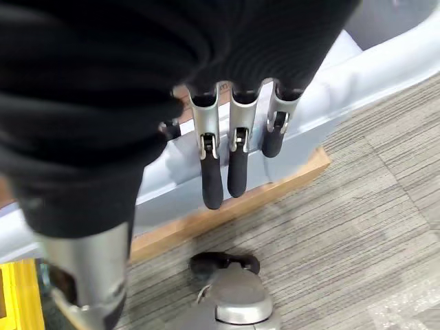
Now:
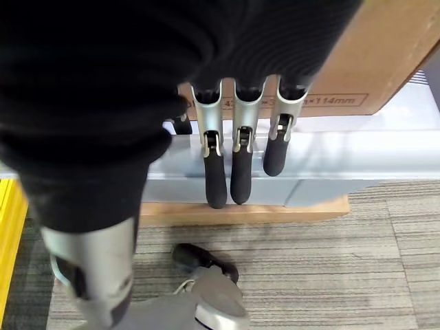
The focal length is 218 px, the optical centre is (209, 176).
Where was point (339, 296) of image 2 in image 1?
[356, 241]
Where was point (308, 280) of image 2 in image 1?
[323, 239]
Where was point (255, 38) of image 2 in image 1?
on the gripper
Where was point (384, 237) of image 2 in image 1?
[376, 170]
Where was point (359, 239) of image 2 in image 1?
[354, 182]
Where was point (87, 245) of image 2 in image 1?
on the gripper
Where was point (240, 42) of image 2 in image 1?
on the gripper
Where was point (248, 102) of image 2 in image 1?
on the gripper
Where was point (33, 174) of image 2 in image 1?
on the gripper
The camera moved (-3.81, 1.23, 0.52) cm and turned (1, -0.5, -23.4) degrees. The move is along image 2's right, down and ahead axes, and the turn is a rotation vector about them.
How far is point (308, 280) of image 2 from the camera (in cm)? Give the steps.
Match in image 1: (323, 239)
Lens distortion: small
Without the rotation = (323, 239) rotated by (-1, 0.5, 23.4) degrees = (291, 284)
Disparity in x = 291 - 308 = -17 px
Pixels from centre = 291 - 209 = 82 px
Depth = (focal length * move right - pixels from centre * move ahead) / disparity = (218 * (-3.81) - 82 * 0.52) / (-17) = (-830.58 - 42.64) / (-17) = -873.22 / (-17) = 51.4 cm
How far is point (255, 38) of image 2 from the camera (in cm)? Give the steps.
Match in image 1: it moves with the camera, so can't triangulate
Estimated depth ~ 6.3 cm
